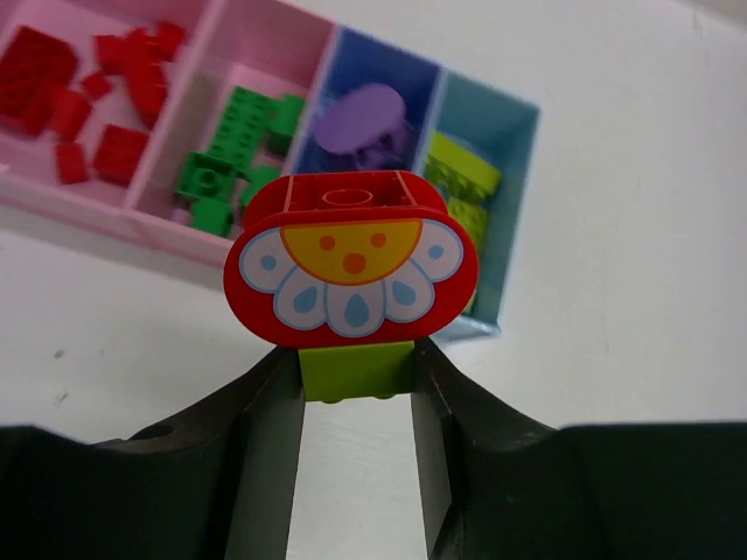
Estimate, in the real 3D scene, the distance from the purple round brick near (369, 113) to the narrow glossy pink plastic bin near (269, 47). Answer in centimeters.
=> 9.8cm
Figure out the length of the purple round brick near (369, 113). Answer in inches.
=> 2.5in
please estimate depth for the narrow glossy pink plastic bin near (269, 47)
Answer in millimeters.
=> 330mm
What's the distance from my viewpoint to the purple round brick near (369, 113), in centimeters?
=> 30.2cm
